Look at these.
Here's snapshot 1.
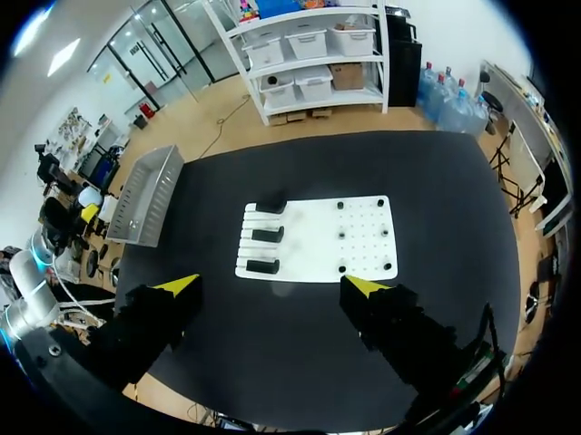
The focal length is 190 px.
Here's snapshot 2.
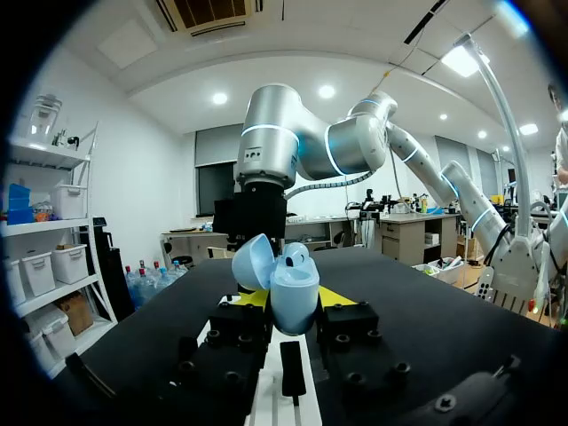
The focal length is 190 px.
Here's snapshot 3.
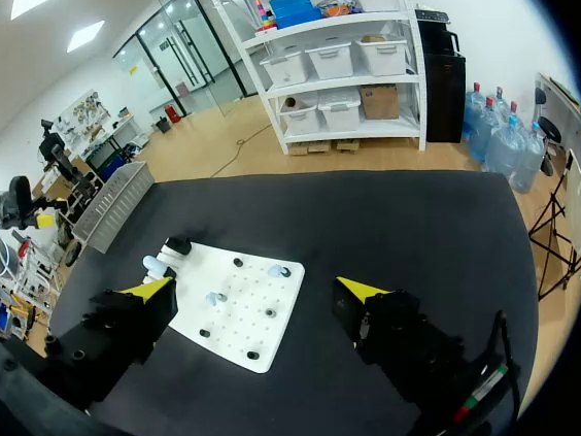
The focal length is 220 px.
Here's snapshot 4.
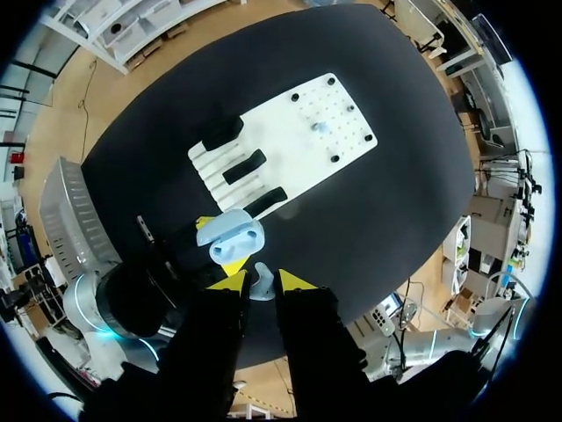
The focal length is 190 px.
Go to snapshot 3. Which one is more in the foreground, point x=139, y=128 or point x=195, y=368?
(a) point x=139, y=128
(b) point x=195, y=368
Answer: b
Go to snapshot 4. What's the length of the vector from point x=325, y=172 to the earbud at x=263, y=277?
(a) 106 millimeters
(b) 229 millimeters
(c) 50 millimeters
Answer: b
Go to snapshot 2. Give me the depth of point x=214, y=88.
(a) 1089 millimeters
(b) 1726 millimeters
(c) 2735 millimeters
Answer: b
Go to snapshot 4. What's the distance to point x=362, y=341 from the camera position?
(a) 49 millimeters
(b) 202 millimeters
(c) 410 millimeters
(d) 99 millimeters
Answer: c
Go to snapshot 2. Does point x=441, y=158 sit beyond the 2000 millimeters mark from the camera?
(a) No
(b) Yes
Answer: b
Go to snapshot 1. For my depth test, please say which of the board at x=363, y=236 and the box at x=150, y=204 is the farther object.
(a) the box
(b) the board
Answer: a
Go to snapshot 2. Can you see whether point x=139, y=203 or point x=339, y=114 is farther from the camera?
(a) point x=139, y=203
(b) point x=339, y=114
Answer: b
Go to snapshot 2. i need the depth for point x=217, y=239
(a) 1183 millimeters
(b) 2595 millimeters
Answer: b
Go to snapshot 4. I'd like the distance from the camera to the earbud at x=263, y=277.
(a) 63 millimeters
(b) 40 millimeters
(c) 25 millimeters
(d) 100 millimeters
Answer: d
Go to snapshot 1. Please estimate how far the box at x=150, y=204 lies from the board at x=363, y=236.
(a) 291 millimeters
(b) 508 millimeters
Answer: b
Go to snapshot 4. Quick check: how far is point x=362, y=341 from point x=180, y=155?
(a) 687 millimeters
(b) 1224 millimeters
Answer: a
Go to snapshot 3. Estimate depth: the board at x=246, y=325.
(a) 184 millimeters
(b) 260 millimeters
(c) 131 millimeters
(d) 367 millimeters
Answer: b
